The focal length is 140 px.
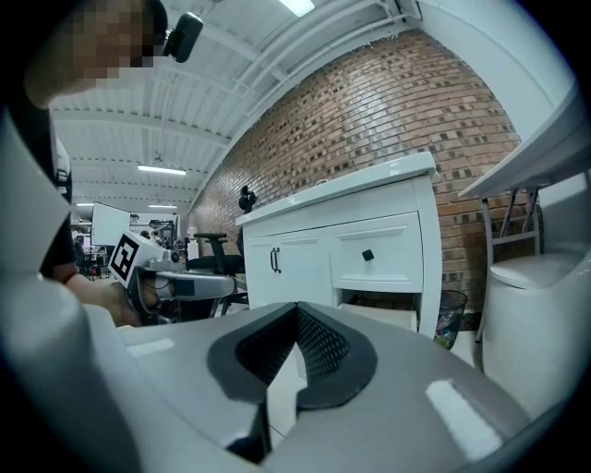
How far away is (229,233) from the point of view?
2.223 metres

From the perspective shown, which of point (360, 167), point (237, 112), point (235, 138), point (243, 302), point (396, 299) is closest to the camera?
point (396, 299)

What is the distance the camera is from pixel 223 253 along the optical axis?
98.5 cm

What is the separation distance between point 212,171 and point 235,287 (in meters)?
3.828

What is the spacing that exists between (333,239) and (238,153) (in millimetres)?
2307

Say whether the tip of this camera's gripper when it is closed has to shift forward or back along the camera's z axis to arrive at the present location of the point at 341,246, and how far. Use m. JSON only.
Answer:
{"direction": "forward", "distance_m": 0.345}

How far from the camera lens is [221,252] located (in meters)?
0.973

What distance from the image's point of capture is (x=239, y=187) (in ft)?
6.315

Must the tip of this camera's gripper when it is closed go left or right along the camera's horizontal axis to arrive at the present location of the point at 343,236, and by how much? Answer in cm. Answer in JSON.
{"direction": "right", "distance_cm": 16.2}

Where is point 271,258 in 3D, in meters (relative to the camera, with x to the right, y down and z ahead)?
(-0.124, 0.115, 0.693)

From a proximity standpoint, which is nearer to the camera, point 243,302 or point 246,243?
point 246,243

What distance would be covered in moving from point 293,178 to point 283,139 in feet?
1.622

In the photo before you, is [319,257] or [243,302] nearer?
[319,257]

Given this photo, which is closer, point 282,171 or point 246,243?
point 246,243

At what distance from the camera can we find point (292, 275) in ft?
2.030

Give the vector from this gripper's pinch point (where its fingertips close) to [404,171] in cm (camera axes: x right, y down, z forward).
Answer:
(27.7, -21.4, 17.5)

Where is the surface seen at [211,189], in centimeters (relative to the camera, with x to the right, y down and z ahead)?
(-207.5, -112.0, 303.3)

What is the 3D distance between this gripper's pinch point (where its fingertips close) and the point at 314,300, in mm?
487

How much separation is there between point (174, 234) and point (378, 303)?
5.147m

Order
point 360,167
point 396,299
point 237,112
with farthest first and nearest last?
point 237,112
point 360,167
point 396,299

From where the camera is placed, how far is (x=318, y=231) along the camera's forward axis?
1.684 ft

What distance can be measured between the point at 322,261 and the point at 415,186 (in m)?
0.378

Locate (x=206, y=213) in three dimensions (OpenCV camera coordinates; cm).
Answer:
(-247.5, -59.3, 342.7)

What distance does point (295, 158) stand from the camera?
1.168 m

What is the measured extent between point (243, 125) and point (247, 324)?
9.373ft

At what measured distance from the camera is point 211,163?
3.077 meters

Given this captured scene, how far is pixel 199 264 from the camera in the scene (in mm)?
932
